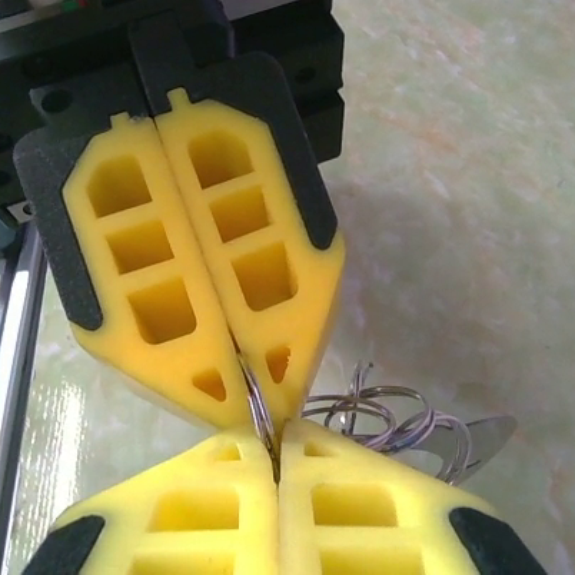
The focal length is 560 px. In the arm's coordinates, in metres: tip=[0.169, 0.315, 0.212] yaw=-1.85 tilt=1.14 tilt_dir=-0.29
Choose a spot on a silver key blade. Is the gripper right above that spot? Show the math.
Silver key blade: at (487, 441)
Going straight down, the gripper lands: below the image
Gap right in the image ≈ 0.112 m
Gap up in the image ≈ 0.069 m
Image right, in the arm's axes = (cos(yaw), sin(yaw)) = (cos(-1.85), sin(-1.85)) = (-0.276, -0.961)
Image up, in the arm's axes = (-sin(yaw), cos(yaw)) = (0.961, -0.276)
Move = gap right * image right + gap up * image up = 0.112 * (-0.276, -0.961) + 0.069 * (0.961, -0.276) = (0.035, -0.127) m
Goal = tip + move = (0.169, 0.315) + (0.035, -0.127) = (0.204, 0.188) m
Length of the move = sqrt(0.035^2 + (-0.127)^2) = 0.132 m
Lined up (within 0.02 m)? 0.132 >= 0.02, so no
